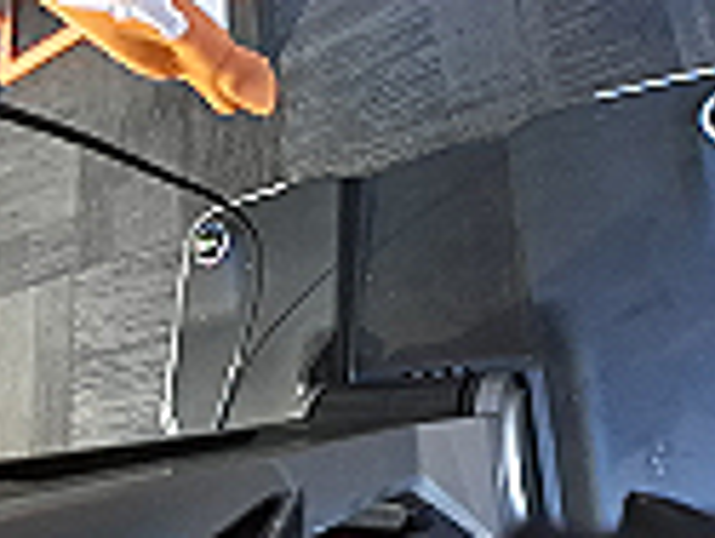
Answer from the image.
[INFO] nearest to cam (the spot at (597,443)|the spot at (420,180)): The spot at (597,443).
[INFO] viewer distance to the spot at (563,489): 36 centimeters.
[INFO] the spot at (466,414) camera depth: 33 centimeters.
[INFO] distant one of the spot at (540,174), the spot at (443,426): The spot at (540,174).
